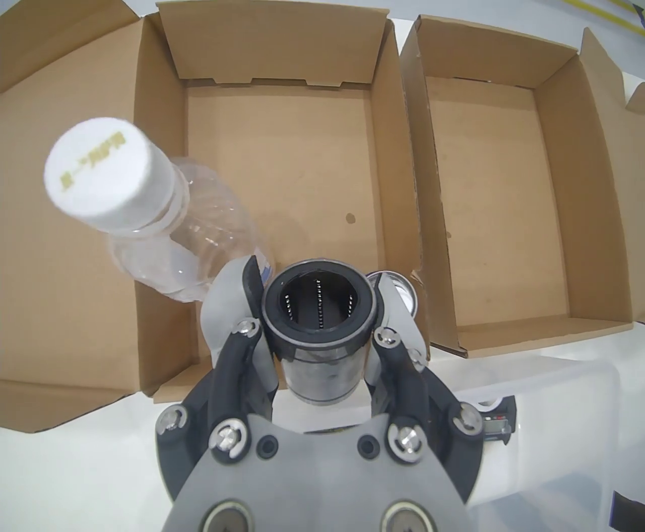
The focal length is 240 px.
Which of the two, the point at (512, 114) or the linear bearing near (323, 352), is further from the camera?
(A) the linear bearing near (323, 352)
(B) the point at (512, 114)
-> (B)
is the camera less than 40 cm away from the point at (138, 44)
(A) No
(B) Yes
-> (B)
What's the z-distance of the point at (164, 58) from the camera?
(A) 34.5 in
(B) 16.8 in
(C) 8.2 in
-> (C)
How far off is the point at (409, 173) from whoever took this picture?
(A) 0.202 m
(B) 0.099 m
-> (A)
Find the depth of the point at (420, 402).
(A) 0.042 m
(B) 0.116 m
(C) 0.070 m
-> (C)
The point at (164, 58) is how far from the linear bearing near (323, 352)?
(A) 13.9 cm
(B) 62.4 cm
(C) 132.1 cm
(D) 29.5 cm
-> (D)
